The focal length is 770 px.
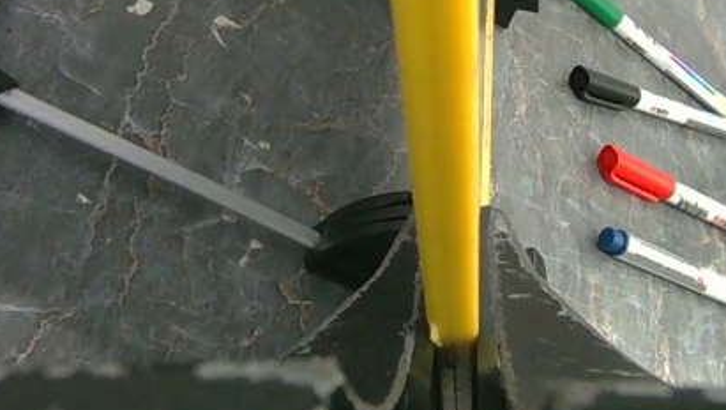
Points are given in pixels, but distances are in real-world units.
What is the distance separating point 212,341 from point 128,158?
4.9cm

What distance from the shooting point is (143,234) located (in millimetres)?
191

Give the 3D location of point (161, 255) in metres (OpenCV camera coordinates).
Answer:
(-0.046, 0.011, 0.190)

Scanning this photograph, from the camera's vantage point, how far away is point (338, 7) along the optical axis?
0.878 ft

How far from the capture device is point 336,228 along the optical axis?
0.681ft

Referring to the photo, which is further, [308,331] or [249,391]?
[308,331]

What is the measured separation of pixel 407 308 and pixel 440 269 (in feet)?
0.061

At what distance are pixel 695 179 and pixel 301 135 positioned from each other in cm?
22.4

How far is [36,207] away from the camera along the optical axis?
7.07 inches

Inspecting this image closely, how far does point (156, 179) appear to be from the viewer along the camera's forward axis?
199 mm

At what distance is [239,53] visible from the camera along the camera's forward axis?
0.232m

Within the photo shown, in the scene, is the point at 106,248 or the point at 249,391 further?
the point at 106,248

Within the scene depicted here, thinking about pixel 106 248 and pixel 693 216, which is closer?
pixel 106 248

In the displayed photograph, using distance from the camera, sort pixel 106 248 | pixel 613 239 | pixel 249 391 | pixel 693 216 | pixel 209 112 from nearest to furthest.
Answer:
pixel 249 391 → pixel 106 248 → pixel 209 112 → pixel 613 239 → pixel 693 216

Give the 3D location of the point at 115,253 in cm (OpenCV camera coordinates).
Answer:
(-5.5, 1.0, 18.5)

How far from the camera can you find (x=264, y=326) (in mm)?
197

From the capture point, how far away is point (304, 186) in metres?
0.224

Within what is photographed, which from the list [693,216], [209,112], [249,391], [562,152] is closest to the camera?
[249,391]

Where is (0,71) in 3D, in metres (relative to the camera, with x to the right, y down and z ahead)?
(-0.081, -0.031, 0.184)

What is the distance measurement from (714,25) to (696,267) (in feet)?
0.828

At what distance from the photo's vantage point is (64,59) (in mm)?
199

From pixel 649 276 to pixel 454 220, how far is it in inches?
9.90
